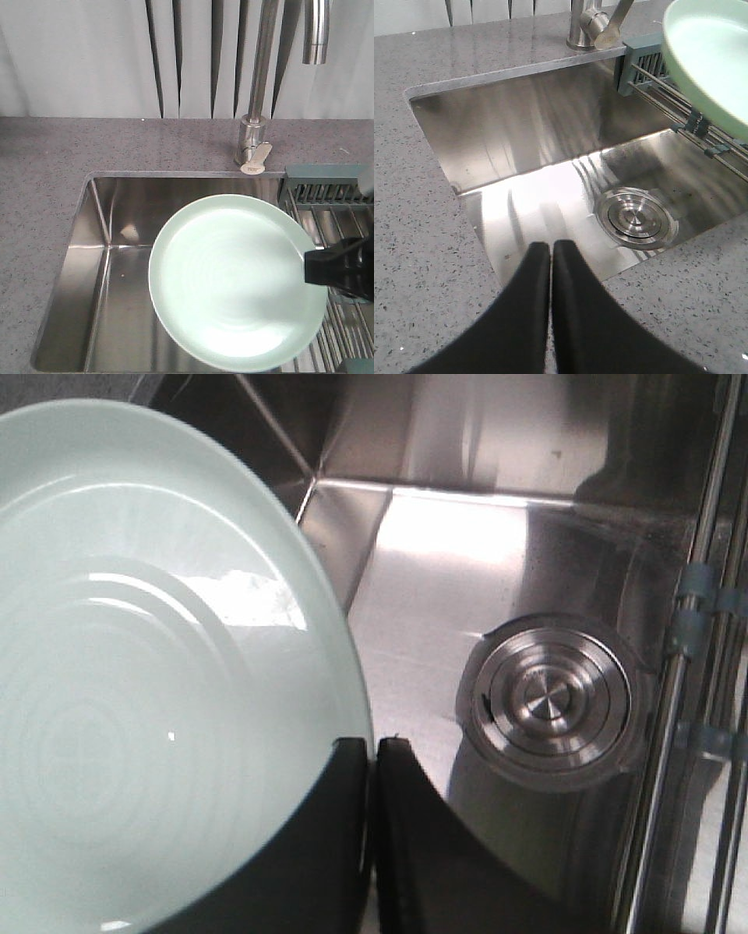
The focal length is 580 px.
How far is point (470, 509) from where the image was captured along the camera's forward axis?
523 mm

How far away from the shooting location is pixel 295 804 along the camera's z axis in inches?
5.93

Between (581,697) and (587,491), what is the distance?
0.164 m

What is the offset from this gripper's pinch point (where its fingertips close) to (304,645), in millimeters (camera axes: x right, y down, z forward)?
(-19, -28, 34)

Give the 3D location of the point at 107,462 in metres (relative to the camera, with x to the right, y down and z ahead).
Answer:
(-0.077, -0.051, 0.169)

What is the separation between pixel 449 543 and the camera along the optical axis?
523 mm

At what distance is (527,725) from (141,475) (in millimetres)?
352

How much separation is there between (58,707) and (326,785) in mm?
113

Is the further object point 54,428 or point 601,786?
point 601,786

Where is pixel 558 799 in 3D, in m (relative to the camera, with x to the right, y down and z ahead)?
(0.133, 0.115, 0.422)

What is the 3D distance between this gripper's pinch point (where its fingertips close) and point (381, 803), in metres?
0.022

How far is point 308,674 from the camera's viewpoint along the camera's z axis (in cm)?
15.3

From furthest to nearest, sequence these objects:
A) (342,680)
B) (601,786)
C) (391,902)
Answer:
(601,786), (342,680), (391,902)

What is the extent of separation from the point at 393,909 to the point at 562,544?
451 millimetres

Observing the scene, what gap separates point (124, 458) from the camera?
0.166 m

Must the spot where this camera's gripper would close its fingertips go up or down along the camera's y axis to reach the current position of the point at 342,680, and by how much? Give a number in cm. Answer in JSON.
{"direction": "up", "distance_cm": 2.0}

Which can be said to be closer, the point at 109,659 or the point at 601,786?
the point at 109,659

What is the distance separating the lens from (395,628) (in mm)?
515

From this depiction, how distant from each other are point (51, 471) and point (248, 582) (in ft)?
0.236

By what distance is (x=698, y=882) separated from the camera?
0.371 meters

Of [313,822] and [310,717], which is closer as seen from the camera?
[313,822]

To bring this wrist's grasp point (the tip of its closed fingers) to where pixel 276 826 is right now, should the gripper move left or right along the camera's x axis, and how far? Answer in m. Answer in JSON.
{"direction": "left", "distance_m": 0.025}

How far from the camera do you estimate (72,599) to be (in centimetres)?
17.3

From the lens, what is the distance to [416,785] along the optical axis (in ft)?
0.314

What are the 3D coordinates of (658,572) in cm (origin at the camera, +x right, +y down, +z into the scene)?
(21.7, -5.2, 44.7)

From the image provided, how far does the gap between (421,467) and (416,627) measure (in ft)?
0.466

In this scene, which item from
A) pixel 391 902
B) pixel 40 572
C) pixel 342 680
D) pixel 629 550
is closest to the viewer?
pixel 391 902
